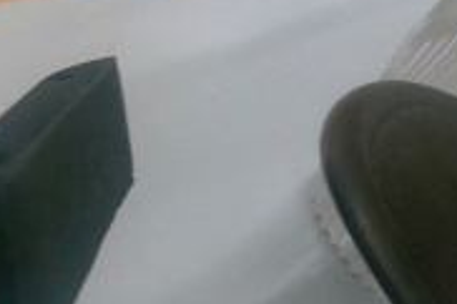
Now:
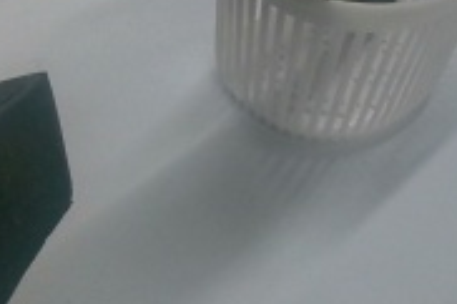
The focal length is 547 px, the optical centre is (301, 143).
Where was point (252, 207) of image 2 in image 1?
out of view
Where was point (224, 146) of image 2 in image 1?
[305, 303]
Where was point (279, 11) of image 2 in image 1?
hidden
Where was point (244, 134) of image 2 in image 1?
[332, 288]
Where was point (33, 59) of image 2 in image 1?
hidden
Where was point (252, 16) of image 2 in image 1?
hidden
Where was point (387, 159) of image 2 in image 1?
out of view
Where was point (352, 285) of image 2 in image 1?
out of view
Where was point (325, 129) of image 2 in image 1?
out of view
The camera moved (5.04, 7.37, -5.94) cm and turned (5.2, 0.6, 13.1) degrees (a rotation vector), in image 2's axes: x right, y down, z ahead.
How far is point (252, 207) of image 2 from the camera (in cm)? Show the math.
Same point in image 1: out of view, so can't triangulate
Estimated depth ≈ 23.8 cm
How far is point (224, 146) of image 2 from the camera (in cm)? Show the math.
Same point in image 1: (305, 303)
Lens distortion: small
Without the rotation = (305, 303) rotated by (-5.2, -0.6, -13.1) degrees = (342, 353)
Shift in y = 353 - 146 = 207 px
Pixels from centre = 353 - 143 = 210 px
Depth = (focal length * move down - pixels from centre * move ahead) / shift = (547 * 7.37 - 210 * (-5.94)) / 207 = (4031.39 - (-1247.4)) / 207 = 5278.79 / 207 = 25.5 cm
